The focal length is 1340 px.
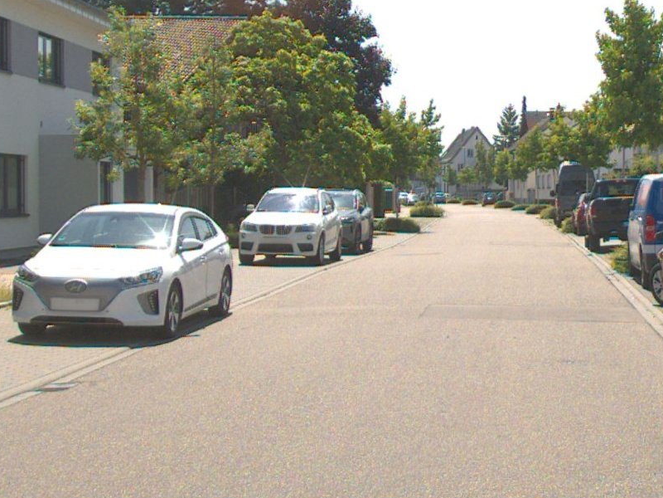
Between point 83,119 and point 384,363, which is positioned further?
point 83,119

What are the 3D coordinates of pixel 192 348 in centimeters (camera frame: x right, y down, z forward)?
(-150, 103, 1490)

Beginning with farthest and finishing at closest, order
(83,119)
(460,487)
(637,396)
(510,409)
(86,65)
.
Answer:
(86,65) → (83,119) → (637,396) → (510,409) → (460,487)

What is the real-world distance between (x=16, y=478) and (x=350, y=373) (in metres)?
4.63

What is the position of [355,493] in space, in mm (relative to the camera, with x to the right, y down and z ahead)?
(130, 1251, 7277)

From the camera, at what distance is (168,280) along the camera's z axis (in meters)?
15.6

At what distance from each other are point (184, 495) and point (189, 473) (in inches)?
19.7

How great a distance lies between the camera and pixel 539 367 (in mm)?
12582

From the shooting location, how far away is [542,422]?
9.47 meters

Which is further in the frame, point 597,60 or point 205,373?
point 597,60

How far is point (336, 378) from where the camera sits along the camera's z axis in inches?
475

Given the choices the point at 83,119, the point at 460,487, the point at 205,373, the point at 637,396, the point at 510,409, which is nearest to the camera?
the point at 460,487

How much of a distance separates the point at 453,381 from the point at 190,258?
18.8ft

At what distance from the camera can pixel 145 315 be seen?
50.1 feet

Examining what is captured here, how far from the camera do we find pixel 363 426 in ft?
30.9

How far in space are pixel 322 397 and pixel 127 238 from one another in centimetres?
778

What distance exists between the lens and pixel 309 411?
33.2 ft

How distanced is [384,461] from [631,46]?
70.1ft

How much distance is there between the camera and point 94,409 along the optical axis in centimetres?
1079

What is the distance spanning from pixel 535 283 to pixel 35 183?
52.9 feet

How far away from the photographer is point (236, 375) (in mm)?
12520

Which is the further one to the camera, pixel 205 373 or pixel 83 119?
pixel 83 119

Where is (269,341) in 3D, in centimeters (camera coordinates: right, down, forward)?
(-68, 99, 1535)
